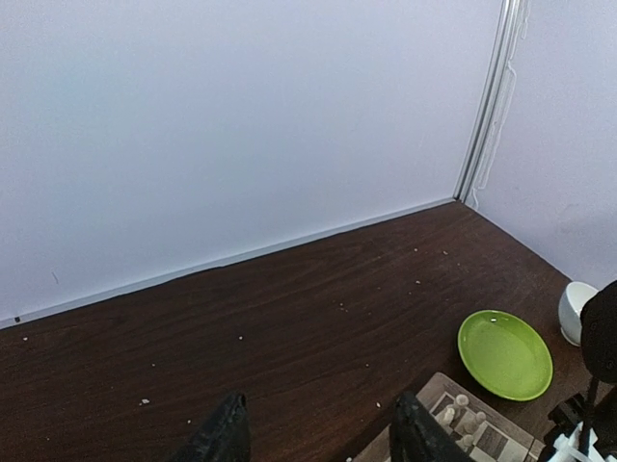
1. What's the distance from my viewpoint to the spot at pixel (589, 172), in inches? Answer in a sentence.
The camera is separated from the spot at pixel (589, 172) by 20 in.
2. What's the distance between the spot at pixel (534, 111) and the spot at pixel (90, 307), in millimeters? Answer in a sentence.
The spot at pixel (534, 111) and the spot at pixel (90, 307) sit about 913 mm from each other.
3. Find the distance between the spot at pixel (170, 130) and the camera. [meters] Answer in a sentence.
Measured from the camera, the spot at pixel (170, 130) is 0.36 m away.
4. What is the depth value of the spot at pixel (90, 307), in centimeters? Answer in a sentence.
The spot at pixel (90, 307) lies at roughly 37 cm from the camera.
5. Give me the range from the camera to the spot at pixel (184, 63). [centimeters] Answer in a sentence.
Relative to the camera, the spot at pixel (184, 63) sits at a depth of 32 cm.
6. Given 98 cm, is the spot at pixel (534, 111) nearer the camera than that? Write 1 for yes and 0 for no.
1
